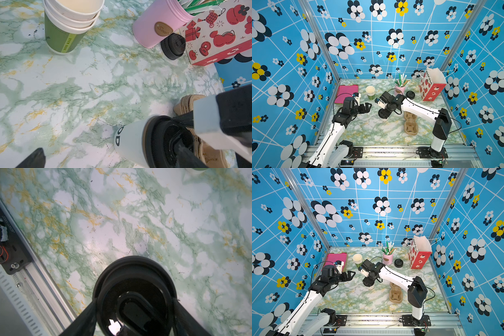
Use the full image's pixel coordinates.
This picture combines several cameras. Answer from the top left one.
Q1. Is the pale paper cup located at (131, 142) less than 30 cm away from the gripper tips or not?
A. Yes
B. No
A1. A

